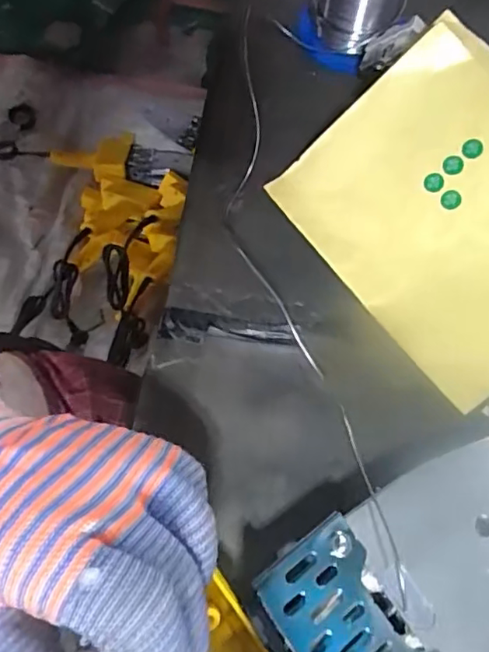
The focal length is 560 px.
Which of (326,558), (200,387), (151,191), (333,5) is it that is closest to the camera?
(326,558)

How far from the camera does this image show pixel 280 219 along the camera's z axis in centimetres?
29.5

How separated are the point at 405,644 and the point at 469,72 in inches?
9.93

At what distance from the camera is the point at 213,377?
10.53 inches

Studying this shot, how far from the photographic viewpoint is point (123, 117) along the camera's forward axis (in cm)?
127.0

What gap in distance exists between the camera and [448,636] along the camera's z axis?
0.729ft

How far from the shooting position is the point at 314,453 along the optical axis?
0.26 metres

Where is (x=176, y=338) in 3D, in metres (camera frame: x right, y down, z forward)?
(-0.033, 0.006, 0.275)

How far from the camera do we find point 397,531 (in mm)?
234

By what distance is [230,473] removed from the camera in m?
0.26

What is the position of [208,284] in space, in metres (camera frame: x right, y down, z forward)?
(-0.018, -0.021, 0.283)

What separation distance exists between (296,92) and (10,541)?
274 millimetres

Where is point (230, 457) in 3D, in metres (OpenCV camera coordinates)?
(-0.006, 0.058, 0.260)

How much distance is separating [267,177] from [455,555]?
201mm

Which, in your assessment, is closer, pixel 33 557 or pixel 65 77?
pixel 33 557

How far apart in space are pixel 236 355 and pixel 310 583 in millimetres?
100

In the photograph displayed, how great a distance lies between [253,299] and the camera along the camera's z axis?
0.28 meters

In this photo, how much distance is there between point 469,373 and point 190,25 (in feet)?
4.21

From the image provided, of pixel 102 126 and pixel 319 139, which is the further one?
pixel 102 126

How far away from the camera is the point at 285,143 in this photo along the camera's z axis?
0.31m

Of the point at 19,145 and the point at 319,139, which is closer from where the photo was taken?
the point at 319,139

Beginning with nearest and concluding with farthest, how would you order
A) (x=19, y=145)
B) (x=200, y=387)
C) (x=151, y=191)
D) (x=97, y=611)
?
(x=97, y=611)
(x=200, y=387)
(x=151, y=191)
(x=19, y=145)
